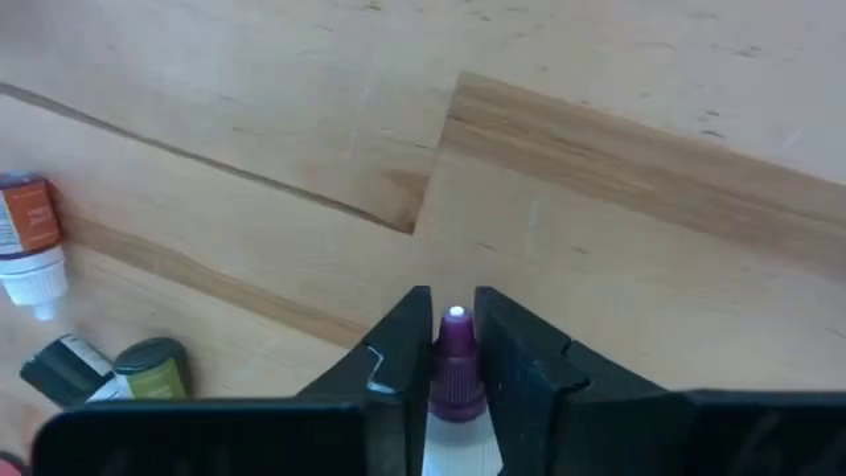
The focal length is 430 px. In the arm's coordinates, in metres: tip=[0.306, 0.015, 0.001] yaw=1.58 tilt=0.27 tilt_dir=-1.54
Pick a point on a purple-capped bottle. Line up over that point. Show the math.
Purple-capped bottle: at (455, 360)
Spot straight below the gripper: (463, 310)
Offset right in the image ≈ 0.001 m
Offset up in the image ≈ -0.002 m
Image right, in the arm's axes = (cos(yaw), sin(yaw)) = (cos(1.58), sin(1.58)) = (-0.009, 1.000)
Image up, in the arm's axes = (-sin(yaw), cos(yaw)) = (-1.000, -0.009)
Move = offset right * image right + offset up * image up = 0.001 * (-0.009, 1.000) + (-0.002) * (-1.000, -0.009) = (0.002, 0.001) m
Goal = tip + move = (0.306, 0.015) + (0.002, 0.001) = (0.308, 0.016) m
Distance to move = sqrt(0.002^2 + 0.001^2) = 0.002 m
Lined up before moving (within 0.02 m)? 0.002 < 0.02, so yes
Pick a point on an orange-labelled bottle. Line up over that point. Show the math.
Orange-labelled bottle: at (27, 245)
Spot straight below the gripper: (463, 310)
Offset right in the image ≈ -0.132 m
Offset up in the image ≈ 0.008 m
Image right, in the arm's axes = (cos(yaw), sin(yaw)) = (cos(1.58), sin(1.58)) = (-0.009, 1.000)
Image up, in the arm's axes = (-sin(yaw), cos(yaw)) = (-1.000, -0.009)
Move = offset right * image right + offset up * image up = -0.132 * (-0.009, 1.000) + 0.008 * (-1.000, -0.009) = (-0.007, -0.132) m
Goal = tip + move = (0.306, 0.015) + (-0.007, -0.132) = (0.299, -0.117) m
Distance to move = sqrt((-0.007)^2 + (-0.132)^2) = 0.132 m
Lined up before moving (within 0.02 m)? 0.132 >= 0.02, so no
